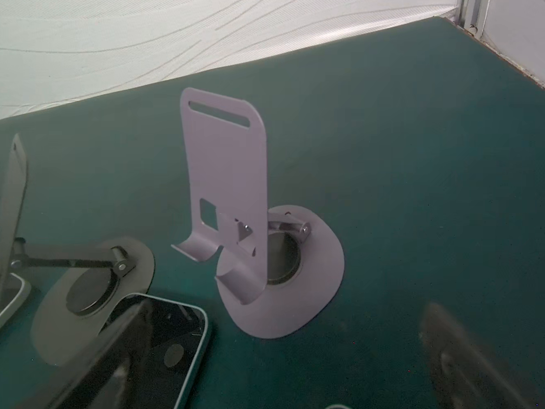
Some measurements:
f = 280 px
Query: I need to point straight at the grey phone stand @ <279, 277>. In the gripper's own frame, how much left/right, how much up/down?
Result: left 0.3 cm; down 5.4 cm
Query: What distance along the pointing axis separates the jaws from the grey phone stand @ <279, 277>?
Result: approx. 6.8 cm
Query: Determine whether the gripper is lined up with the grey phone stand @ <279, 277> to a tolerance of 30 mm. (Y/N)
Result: N
